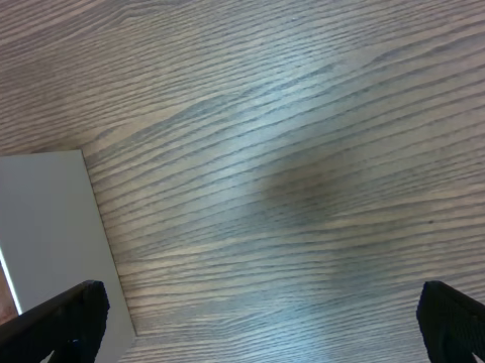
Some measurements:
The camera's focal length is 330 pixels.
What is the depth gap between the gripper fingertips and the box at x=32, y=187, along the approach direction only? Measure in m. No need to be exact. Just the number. 0.13
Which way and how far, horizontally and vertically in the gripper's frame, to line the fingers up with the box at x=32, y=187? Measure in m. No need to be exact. left 0.16, down 0.03
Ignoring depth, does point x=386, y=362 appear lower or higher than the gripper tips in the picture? lower
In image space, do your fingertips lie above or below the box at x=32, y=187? below
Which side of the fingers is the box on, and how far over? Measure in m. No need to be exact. left 0.16
